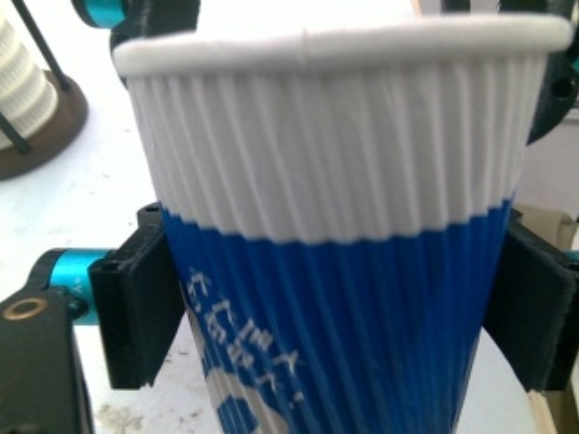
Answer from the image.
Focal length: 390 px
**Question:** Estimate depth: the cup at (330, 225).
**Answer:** 5.6 cm.

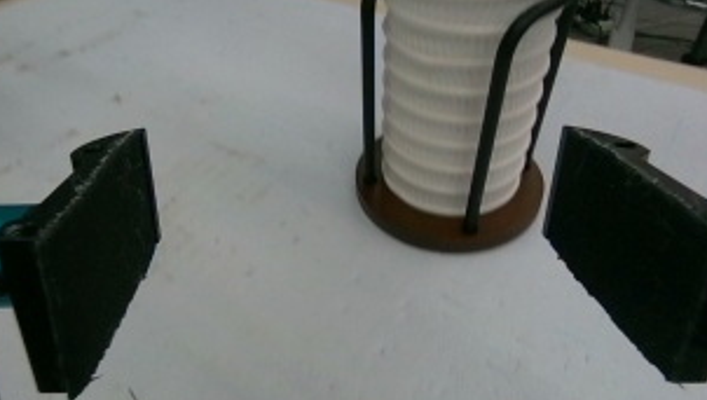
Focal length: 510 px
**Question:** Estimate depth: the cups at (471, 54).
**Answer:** 21.1 cm.

